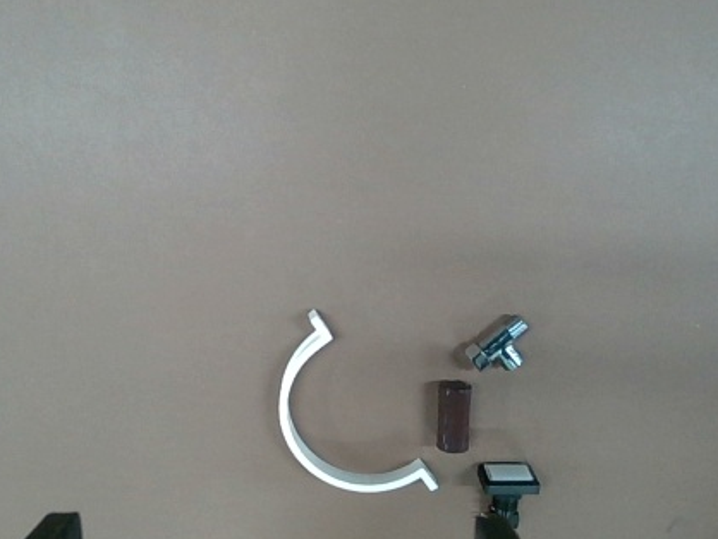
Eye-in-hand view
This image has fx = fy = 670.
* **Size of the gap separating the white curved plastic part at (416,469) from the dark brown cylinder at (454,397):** 2.1 cm
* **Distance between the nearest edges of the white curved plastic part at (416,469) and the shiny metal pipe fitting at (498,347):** 9.5 cm
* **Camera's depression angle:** 81°
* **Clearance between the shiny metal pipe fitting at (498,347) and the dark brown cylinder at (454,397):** 1.7 cm
